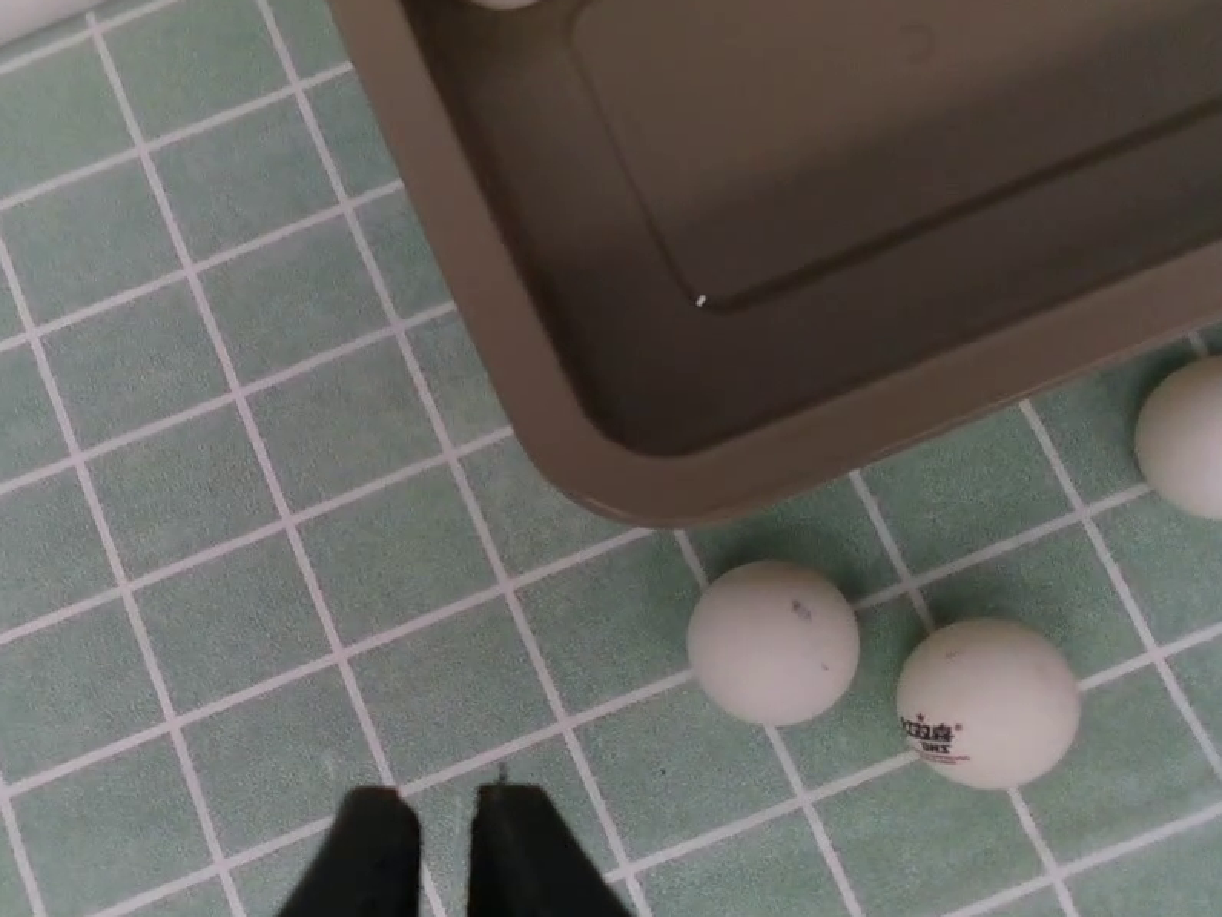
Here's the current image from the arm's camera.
Q: Check whether the ball at (x=769, y=636) measures more than 2 centimeters from side to side.
A: yes
Q: So how far away from us is the ball at (x=769, y=636) in this picture? Use cm.
A: 32.4 centimeters
